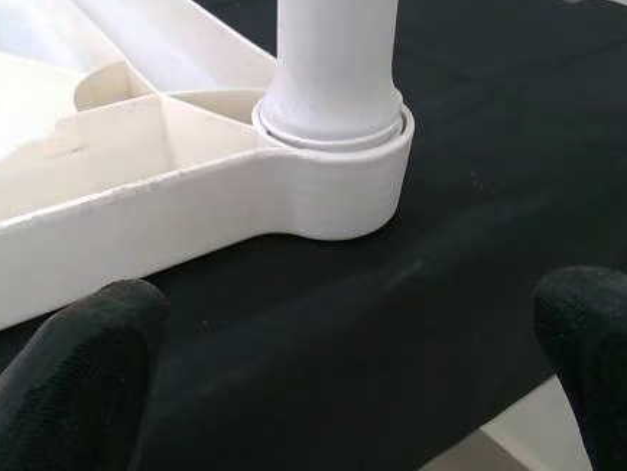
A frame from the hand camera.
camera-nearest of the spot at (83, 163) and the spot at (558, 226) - the spot at (83, 163)
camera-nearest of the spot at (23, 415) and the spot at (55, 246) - the spot at (23, 415)
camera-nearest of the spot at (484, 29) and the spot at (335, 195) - the spot at (335, 195)
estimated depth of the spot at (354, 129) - 18.5 cm
